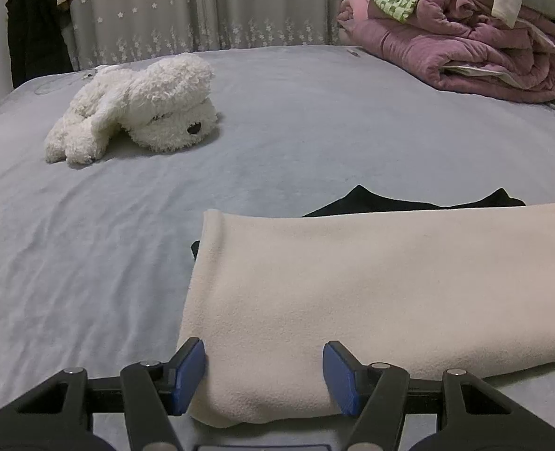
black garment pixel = 366,204
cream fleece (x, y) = 399,278
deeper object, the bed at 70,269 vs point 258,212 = Point 258,212
